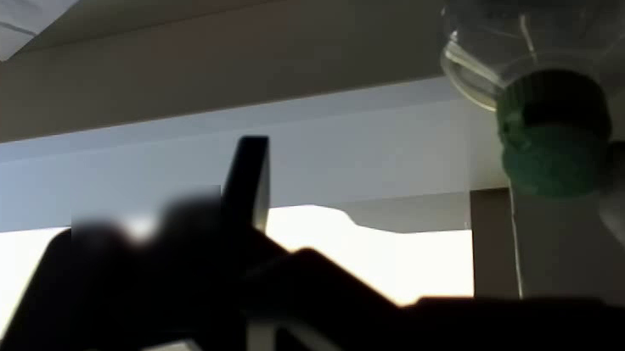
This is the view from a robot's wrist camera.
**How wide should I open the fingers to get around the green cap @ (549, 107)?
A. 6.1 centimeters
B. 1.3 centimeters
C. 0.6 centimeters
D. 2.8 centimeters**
D

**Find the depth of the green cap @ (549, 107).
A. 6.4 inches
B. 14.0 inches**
A

